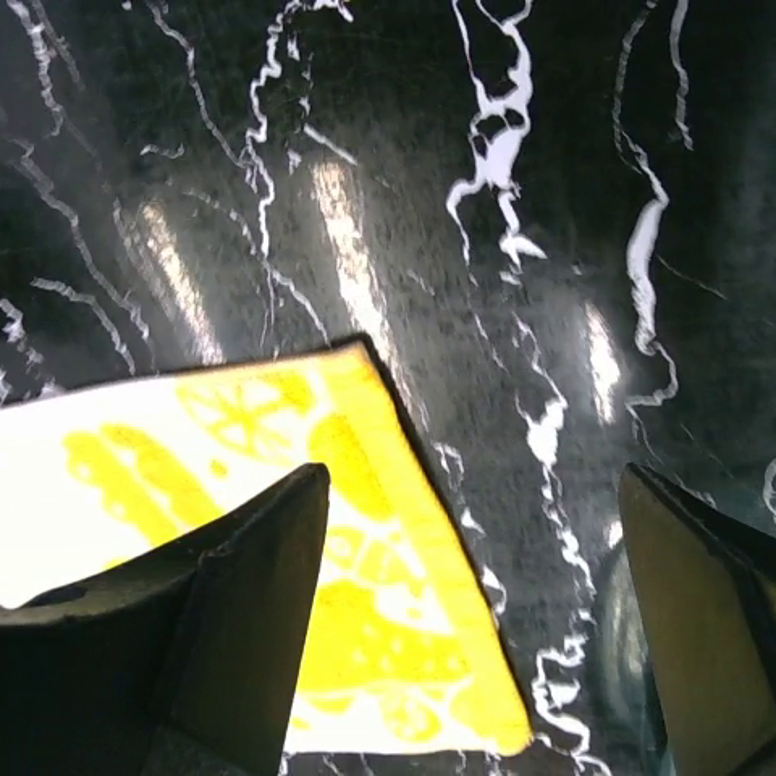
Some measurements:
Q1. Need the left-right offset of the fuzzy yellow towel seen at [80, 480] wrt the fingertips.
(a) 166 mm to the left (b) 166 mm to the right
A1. (a) 166 mm to the left

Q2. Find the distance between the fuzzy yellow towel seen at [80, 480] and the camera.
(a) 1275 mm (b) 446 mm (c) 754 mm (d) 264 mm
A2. (d) 264 mm

